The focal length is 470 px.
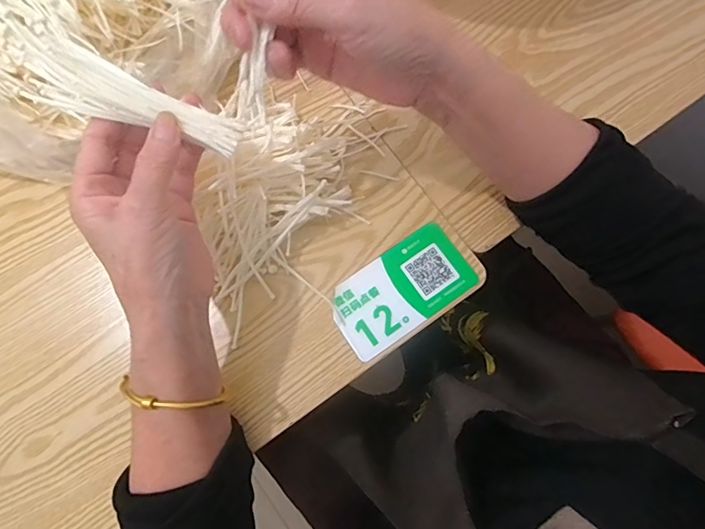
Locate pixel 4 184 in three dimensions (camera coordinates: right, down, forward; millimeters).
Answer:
(-288, -66, 388)

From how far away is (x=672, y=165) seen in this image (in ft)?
2.681

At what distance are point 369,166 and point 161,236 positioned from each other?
0.187 meters

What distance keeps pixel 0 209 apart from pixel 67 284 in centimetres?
8.9

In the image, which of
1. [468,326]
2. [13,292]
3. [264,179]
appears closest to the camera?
[264,179]

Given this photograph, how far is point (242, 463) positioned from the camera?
1.045ft

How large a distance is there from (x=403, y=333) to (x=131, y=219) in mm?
200

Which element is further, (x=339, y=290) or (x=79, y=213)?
(x=339, y=290)

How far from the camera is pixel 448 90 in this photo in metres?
0.266

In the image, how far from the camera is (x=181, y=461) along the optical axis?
0.272m

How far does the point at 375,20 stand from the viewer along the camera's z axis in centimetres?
22.9

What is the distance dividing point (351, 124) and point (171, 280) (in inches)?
8.14

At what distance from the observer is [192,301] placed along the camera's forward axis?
0.272 metres

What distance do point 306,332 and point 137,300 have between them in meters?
0.133

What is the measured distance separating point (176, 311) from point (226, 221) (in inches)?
3.68

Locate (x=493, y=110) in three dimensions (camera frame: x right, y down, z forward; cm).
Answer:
(8.4, -9.2, 28.0)

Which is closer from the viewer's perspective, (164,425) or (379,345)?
(164,425)

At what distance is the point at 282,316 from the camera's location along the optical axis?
356mm

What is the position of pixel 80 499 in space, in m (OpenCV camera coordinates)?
(-0.193, 0.167, 0.333)

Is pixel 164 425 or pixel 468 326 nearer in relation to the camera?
pixel 164 425

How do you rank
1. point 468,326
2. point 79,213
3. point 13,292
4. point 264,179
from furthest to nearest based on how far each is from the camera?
point 468,326
point 13,292
point 264,179
point 79,213

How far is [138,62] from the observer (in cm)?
35.4

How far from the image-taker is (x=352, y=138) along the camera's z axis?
0.384m
